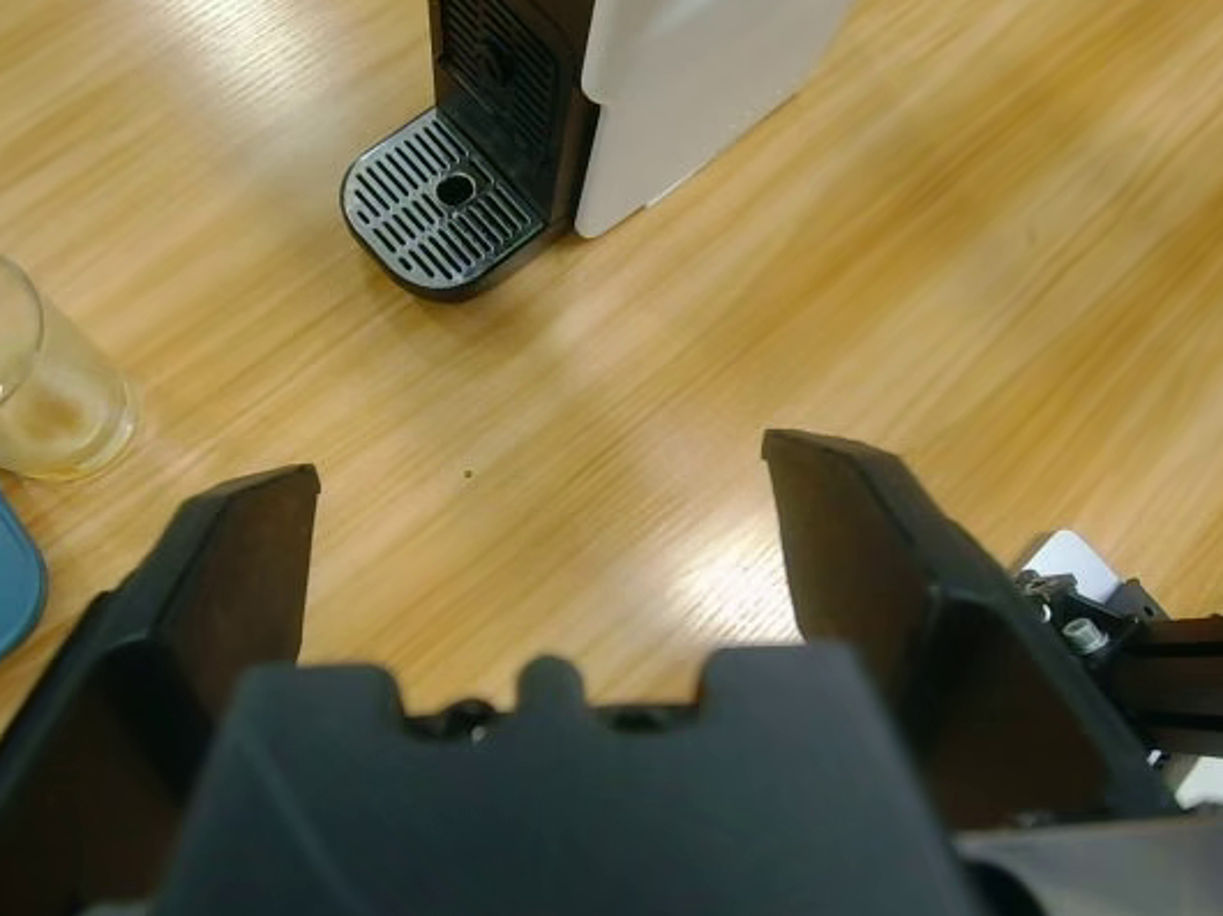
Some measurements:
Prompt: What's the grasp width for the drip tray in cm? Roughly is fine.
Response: 8

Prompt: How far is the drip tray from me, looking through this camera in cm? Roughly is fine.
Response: 33

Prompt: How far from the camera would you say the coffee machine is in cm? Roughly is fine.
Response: 23

